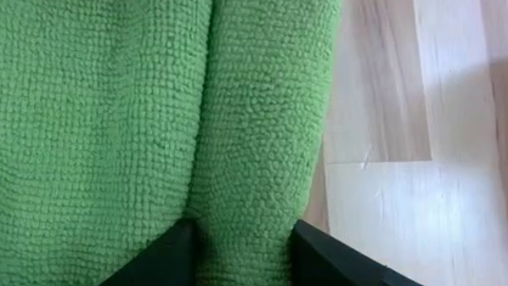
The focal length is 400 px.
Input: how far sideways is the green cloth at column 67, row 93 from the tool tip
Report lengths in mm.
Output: 45 millimeters left
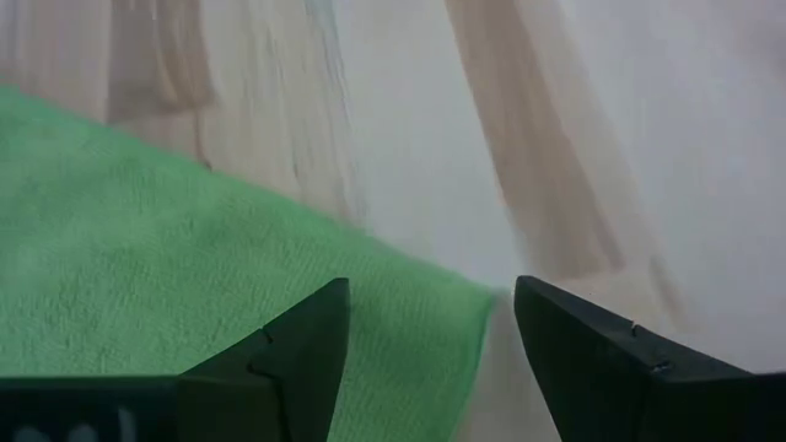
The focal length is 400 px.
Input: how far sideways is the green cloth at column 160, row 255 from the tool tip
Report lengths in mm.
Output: 85 millimeters left
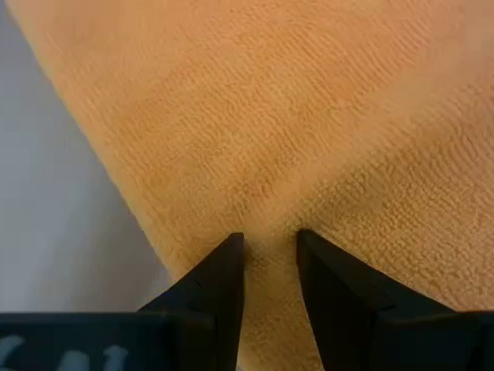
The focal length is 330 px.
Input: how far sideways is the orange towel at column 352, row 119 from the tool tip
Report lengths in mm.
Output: 26 millimeters right
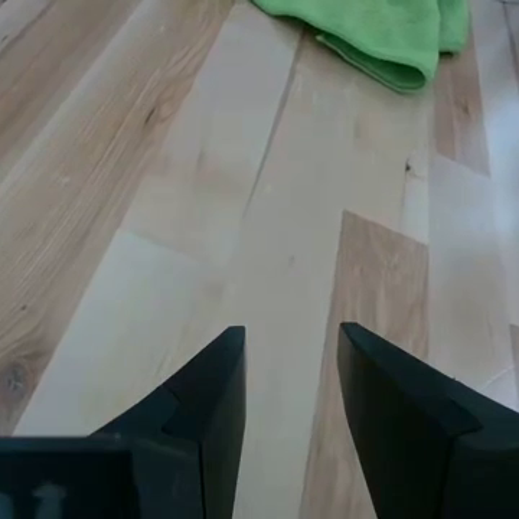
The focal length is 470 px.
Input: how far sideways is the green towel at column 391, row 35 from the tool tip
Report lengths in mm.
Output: 79 millimeters right
